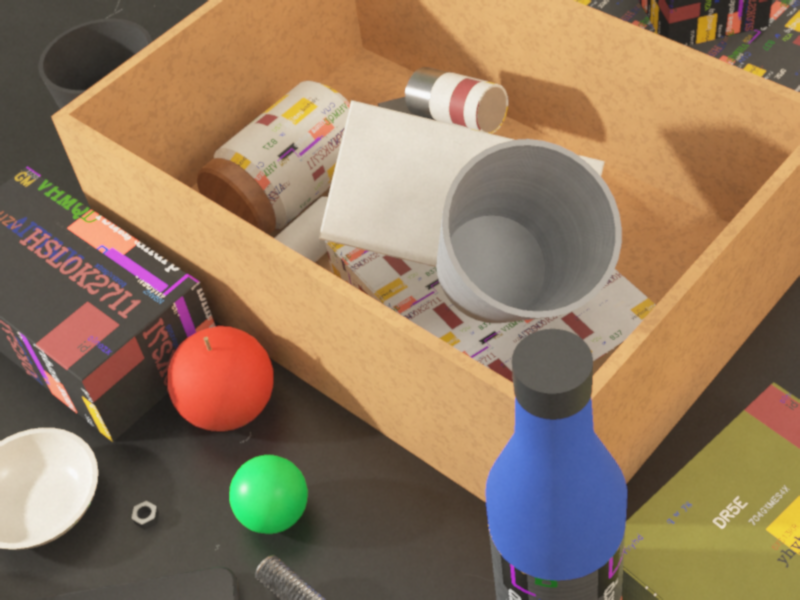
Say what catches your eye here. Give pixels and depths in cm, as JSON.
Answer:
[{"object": "cup", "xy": [526, 233], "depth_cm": 68.3}, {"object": "bowl", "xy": [43, 486], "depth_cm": 72.8}]

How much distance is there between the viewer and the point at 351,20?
0.929 metres

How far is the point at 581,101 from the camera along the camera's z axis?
822 millimetres

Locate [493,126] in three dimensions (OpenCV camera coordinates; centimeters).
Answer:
(6.0, -11.2, 81.2)

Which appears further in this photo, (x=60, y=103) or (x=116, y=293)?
(x=60, y=103)

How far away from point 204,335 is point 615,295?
0.787 feet

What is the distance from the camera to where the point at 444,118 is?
2.682 ft

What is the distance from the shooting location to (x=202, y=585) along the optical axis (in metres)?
0.672

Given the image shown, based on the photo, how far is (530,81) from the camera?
33.25 inches

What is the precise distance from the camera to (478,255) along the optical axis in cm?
67.6

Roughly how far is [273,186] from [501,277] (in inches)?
7.45

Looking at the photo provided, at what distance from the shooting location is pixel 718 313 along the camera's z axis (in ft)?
2.227

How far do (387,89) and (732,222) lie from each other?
34.7 cm

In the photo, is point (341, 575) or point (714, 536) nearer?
point (714, 536)

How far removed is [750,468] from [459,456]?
0.498ft

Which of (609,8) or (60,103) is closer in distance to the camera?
(60,103)

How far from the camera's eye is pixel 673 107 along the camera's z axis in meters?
0.767

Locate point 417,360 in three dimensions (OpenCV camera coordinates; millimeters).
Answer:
(9, 31, 635)
